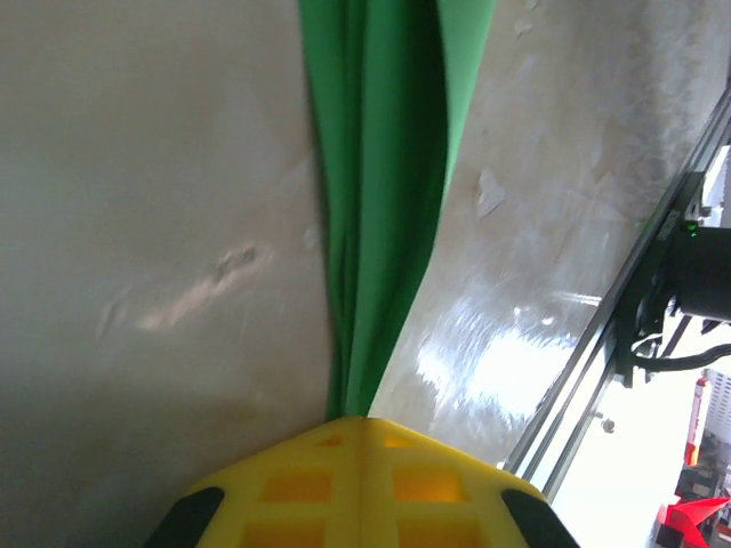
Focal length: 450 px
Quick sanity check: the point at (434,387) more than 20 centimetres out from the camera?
No.
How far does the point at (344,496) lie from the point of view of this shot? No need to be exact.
6 centimetres.
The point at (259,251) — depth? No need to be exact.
7 centimetres.
